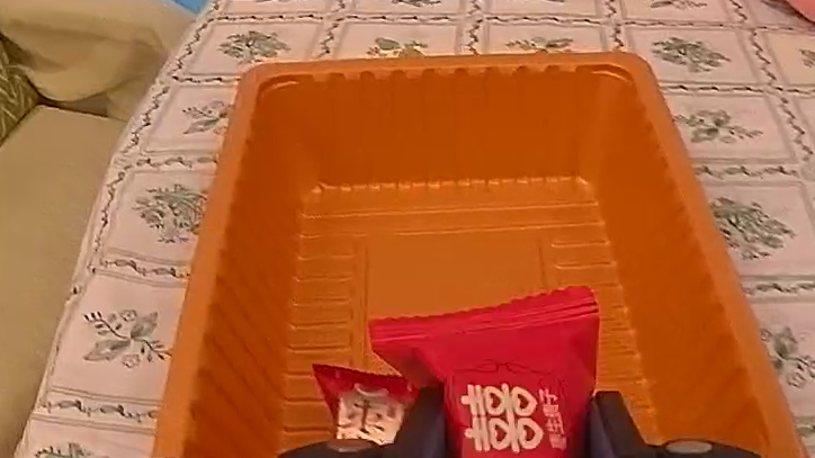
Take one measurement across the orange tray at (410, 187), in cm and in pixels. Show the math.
True span ≈ 21.4 cm
Edge pixels: (193, 268), (731, 265)
Apparent span = sqrt((731 - 193)^2 + (268 - 265)^2) = 538 px
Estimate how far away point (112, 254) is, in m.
0.40
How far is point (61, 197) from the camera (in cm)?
94.9
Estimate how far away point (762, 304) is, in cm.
40.0
